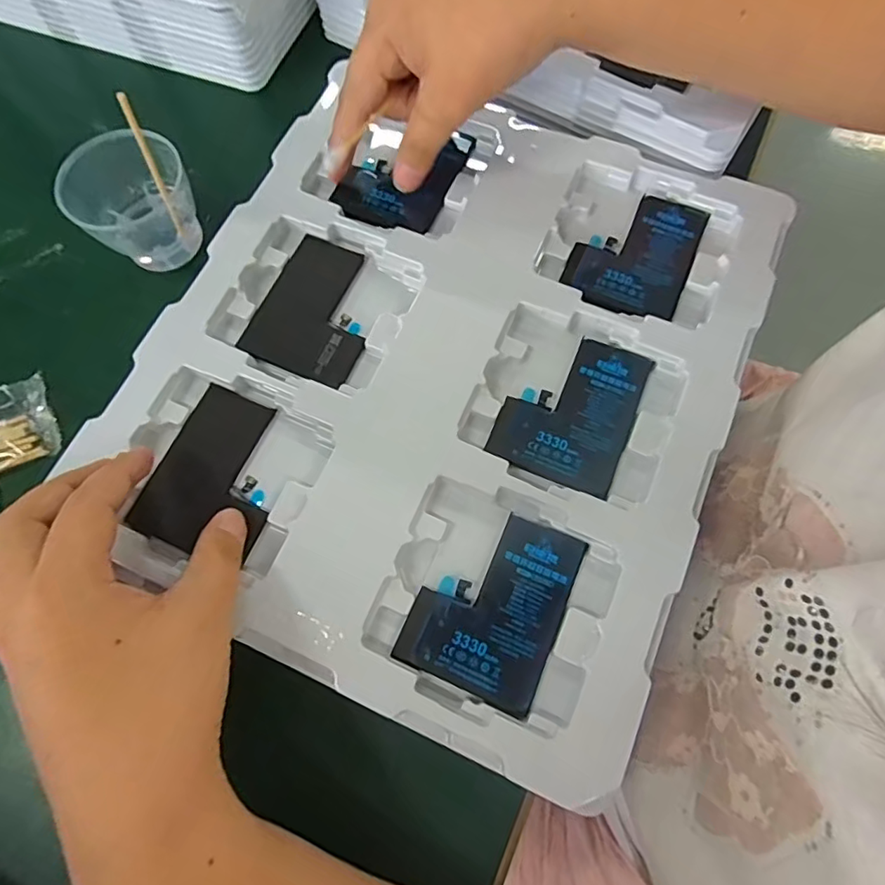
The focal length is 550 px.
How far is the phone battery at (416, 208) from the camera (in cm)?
32.1
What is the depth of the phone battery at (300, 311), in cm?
29.5
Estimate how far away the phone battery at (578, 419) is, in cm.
27.2
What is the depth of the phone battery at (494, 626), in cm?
24.4
